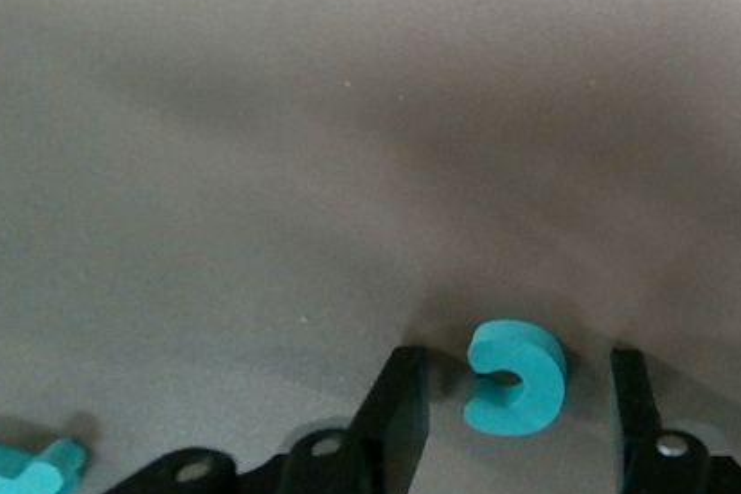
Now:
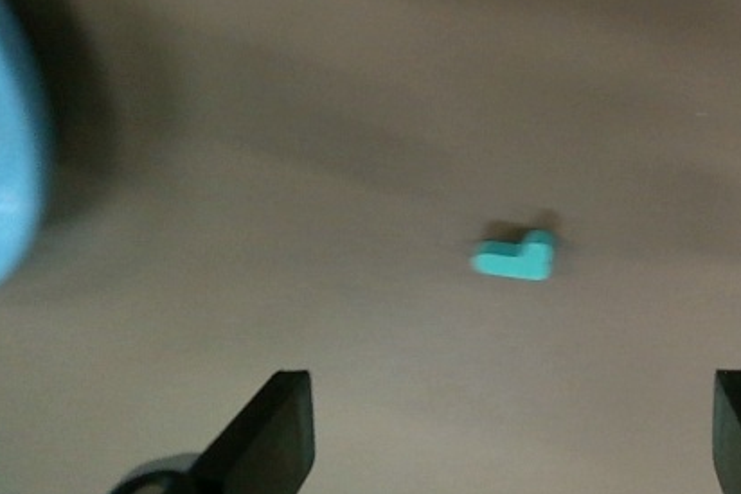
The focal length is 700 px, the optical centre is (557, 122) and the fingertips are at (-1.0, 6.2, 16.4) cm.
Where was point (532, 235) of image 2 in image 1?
[55, 448]
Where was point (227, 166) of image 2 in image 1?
out of view
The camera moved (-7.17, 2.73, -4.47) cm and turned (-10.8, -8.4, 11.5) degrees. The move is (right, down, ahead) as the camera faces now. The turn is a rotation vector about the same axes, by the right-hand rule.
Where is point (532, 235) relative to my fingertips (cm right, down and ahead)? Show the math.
Same point in image 1: (55, 448)
Lens distortion: small
Without the rotation = (55, 448) rotated by (10.8, 8.4, -11.5) degrees = (275, 350)
Disparity in x = 275 - 532 = -257 px
Pixels from centre = 275 - 557 = -282 px
Depth = (focal length * move right - pixels from centre * move ahead) / disparity = (700 * (-7.17) - (-282) * (-4.47)) / (-257) = (-5019 - 1260.54) / (-257) = -6279.54 / (-257) = 24.4 cm
Right of the camera = (x - centre x) * depth / focal length = (532 - 557) * 24.4 / 700 = -0.9 cm
Down from the camera = (y - centre y) * depth / focal length = (235 - 122) * 24.4 / 700 = 3.9 cm
From the fingertips = (right, down, depth) - fingertips = (-0.9, 3.9, 24.4) - (-1.0, 6.2, 16.4) = (0.1, -2.3, 8.0) cm
Between the fingers? no
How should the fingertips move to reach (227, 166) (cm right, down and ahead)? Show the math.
Same point in image 1: out of view, so can't triangulate
Estimated depth: about 23.8 cm
Right of the camera = (x - centre x) * depth / focal length = (227 - 557) * 23.8 / 700 = -11.2 cm
Down from the camera = (y - centre y) * depth / focal length = (166 - 122) * 23.8 / 700 = 1.5 cm
From the fingertips = (right, down, depth) - fingertips = (-11.2, 1.5, 23.8) - (-1.0, 6.2, 16.4) = (-10.2, -4.7, 7.4) cm
Between the fingers? no
